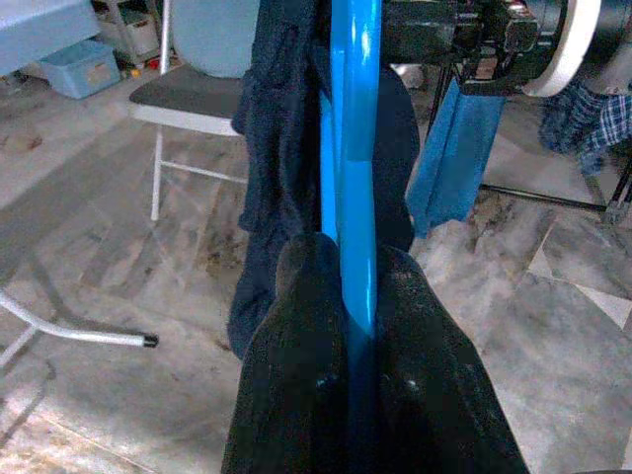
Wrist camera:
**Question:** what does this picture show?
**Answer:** a robot or hand-held gripper's dark fingers are up close to a shiny blue object, with dark cloth hanging behind it and a folding chair in the background.

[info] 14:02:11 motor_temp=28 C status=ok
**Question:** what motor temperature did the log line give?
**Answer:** the log gave a motor temperature of 28 c.

**Question:** What distance is the point at pixel (355, 188) from the camera at (centimeters)? Leave out the unit.
**Answer:** 7.3

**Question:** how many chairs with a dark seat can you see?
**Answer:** just one

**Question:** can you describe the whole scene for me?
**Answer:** it's an indoor space with a worn, grey marbled floor and some clothes or cloths hanging up. a shiny blue object runs down the middle between two dark gripper fingers. there's a metal-legged chair behind, and a light blue plastic bin off in the upper left.

**Question:** Is the spot at (535, 417) in front of the spot at (492, 277), as seen from the camera? Write 1 for yes and 0 for no.
**Answer:** 1

**Question:** Given the spot at (79, 393) and the spot at (197, 63), return the one closer to the camera.
**Answer:** spot at (79, 393)

**Question:** camera to the spot at (458, 267) distance pls
Give it in centimeters. Leave out the unit.
**Answer:** 114.8

